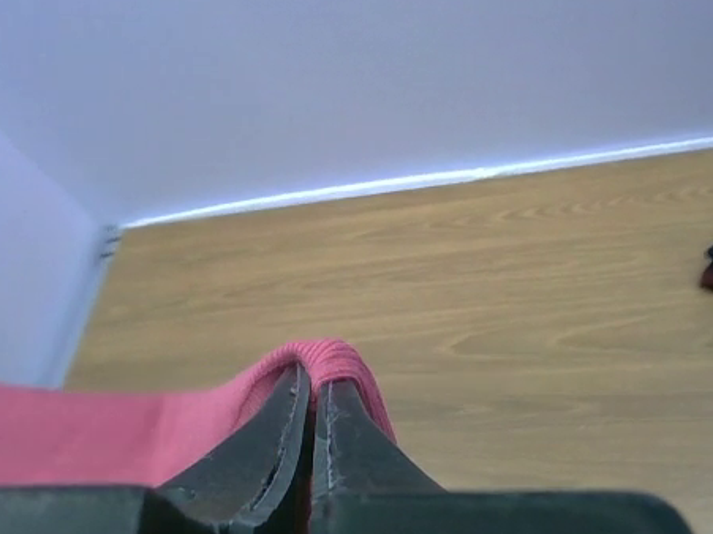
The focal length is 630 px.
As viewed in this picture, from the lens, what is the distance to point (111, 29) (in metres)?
0.695

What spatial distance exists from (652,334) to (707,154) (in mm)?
234

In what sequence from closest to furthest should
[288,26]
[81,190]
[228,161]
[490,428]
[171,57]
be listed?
1. [490,428]
2. [288,26]
3. [171,57]
4. [228,161]
5. [81,190]

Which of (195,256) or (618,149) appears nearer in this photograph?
(618,149)

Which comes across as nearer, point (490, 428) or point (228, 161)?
point (490, 428)

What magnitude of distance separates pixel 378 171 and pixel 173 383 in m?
0.383

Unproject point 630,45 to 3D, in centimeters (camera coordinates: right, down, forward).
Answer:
(27.4, -22.3, 64.1)

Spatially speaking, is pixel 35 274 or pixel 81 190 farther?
pixel 81 190

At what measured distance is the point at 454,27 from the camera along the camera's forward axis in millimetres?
647

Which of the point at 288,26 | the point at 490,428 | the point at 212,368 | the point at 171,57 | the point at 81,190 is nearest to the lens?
the point at 490,428

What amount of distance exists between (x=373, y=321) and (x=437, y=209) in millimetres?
169

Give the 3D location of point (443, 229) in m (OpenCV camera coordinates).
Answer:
(0.105, -0.045, 0.768)

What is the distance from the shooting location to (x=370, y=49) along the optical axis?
0.682 m

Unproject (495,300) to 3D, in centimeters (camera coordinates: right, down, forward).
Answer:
(15.2, 3.8, 68.8)

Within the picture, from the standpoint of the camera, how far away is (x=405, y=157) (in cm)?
81.1

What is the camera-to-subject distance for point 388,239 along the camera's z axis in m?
0.790

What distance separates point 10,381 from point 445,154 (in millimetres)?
654

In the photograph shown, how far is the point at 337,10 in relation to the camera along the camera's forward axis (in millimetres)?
646

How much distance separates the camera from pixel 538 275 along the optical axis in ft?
2.254

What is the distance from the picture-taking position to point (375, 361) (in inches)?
27.49

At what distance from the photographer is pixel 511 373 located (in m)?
0.634

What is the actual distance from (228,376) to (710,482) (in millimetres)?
515

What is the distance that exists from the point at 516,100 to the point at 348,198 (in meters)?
0.255
